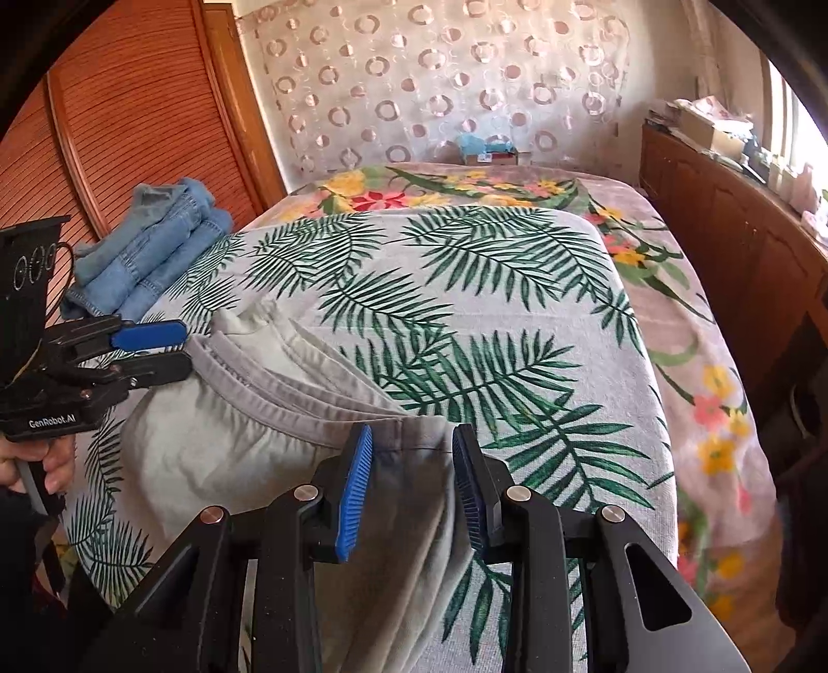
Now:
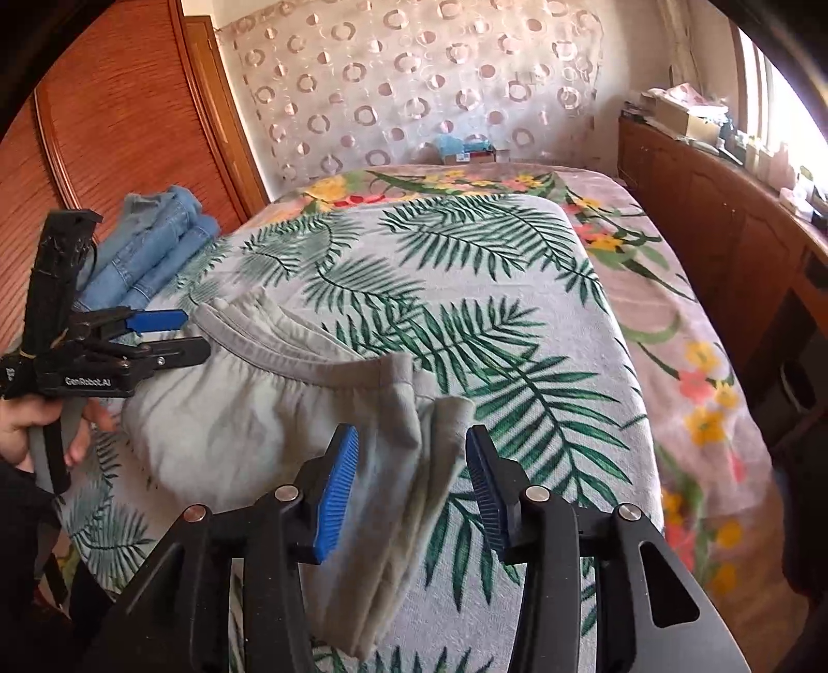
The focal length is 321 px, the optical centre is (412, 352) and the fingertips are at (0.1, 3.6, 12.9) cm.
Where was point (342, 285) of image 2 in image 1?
[362, 303]
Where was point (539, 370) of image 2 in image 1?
[572, 421]
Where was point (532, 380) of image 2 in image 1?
[565, 431]
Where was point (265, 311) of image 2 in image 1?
[276, 327]
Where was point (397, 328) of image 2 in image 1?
[423, 360]
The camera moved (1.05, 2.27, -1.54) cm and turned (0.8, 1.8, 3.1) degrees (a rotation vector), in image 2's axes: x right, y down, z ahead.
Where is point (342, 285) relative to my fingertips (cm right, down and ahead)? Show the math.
In image 1: (362, 303)
Lens distortion: too large to triangulate
Depth by eye ~ 25.4 cm
Right of the camera ~ -5.7 cm
Down from the camera ~ -5.5 cm
From the fingertips = (right, down, depth) - fingertips = (-5.7, -5.5, 25.4) - (0.1, 3.6, 12.9) = (-5.8, -9.1, 12.5) cm
Between the fingers? no
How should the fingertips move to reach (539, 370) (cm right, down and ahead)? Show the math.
In image 1: (572, 421)
Lens distortion: too large to triangulate
Depth by eye ~ 16.6 cm
Right of the camera ~ 7.0 cm
Down from the camera ~ 1.0 cm
From the fingertips = (right, down, depth) - fingertips = (7.0, 1.0, 16.6) - (0.1, 3.6, 12.9) = (6.9, -2.6, 3.7) cm
Between the fingers? no
